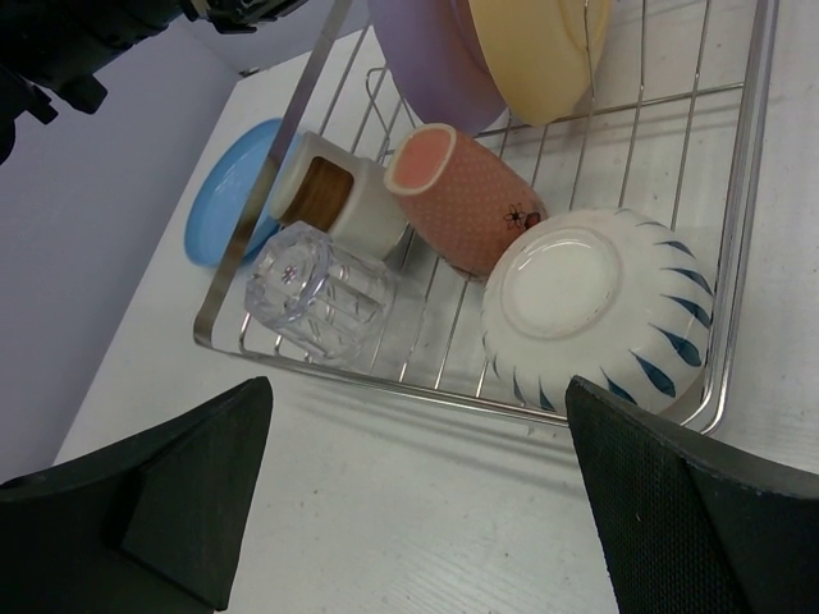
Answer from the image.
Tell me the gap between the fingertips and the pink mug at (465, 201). 12.9 centimeters
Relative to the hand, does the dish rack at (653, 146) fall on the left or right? Right
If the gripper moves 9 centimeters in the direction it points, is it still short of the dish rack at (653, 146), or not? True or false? True
